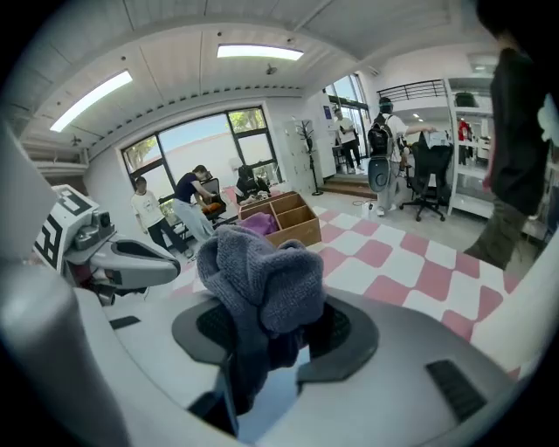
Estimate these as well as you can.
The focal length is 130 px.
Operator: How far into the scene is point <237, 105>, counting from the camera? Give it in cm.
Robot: Approx. 238 cm.
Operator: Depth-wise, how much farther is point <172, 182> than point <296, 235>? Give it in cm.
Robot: Approx. 210 cm.
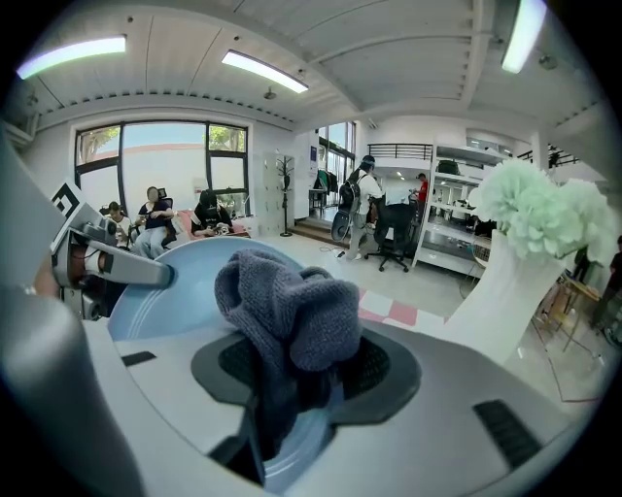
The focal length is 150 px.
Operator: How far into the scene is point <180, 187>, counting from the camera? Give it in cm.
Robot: Approx. 210 cm.
